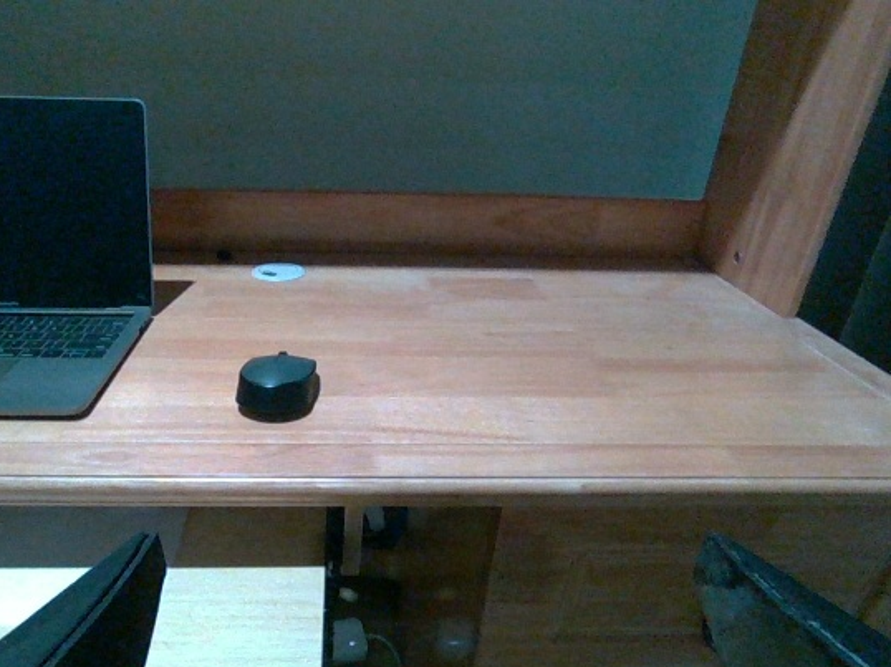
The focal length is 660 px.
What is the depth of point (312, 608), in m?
0.425
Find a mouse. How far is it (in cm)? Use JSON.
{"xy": [279, 388], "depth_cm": 48.7}
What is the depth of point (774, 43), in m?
0.702
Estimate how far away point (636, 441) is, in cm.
48.4
